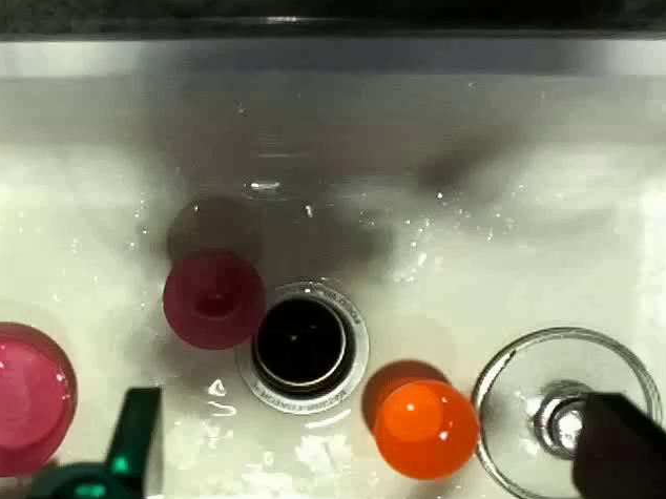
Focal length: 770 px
<question>The pink cup at 214,299 and the orange cup at 429,430: distance? Round it. Don't use digits.</question>
<answer>eighteen centimetres</answer>
<question>Depth of the pink bowl at 0,400 from the viewer? Round it. Don't use digits.</question>
<answer>sixty-six centimetres</answer>
<question>Would you mind estimating how wide the pink cup at 214,299 is? Round it. Don't use digits.</question>
<answer>eight centimetres</answer>
<question>Give an estimate of the distance between the drain at 302,342 and the lid at 515,420. Round it. Don't use digits.</question>
<answer>nineteen centimetres</answer>
